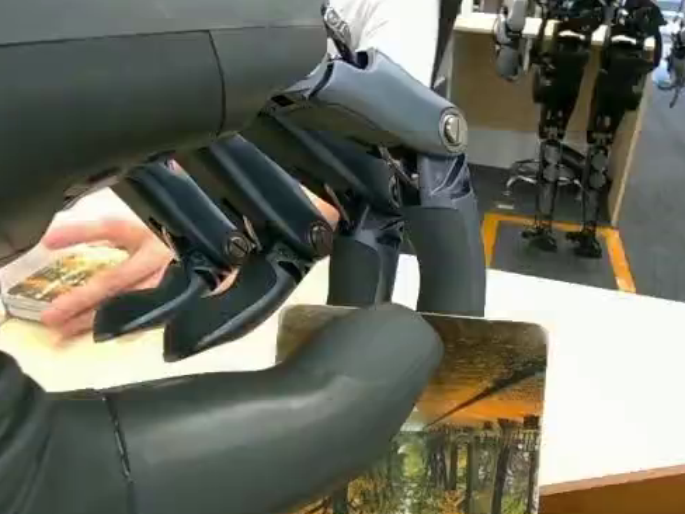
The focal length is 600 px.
depth of the spot at (513, 257) relative to the spot at (93, 354), how much more
I need it in centimeters. Tell me briefly. About 160 cm further away.
Which of the spot at (499, 94) and the spot at (564, 11) is at the greater distance from the camera? Tell me briefly. Farther: the spot at (499, 94)
Between the spot at (564, 11) and the spot at (93, 354), how far is it (centimeters)? Tell me briefly. About 172 cm, straight-line.
Tell which is farther away: the spot at (614, 222) or the spot at (570, 16). Tell me briefly. The spot at (614, 222), I'd say.
